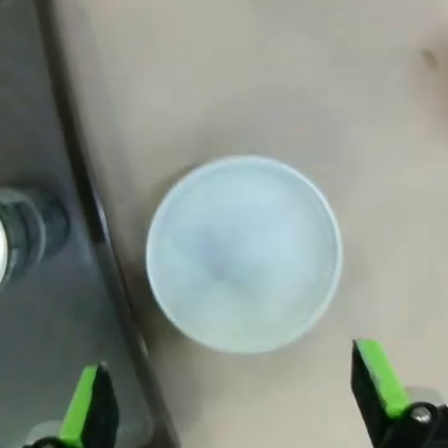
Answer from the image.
The physical width of the white bowl located at (244,244) comes out to 11.3 centimeters.
From the lens, the white bowl located at (244,244) is about 29.7 centimeters away.
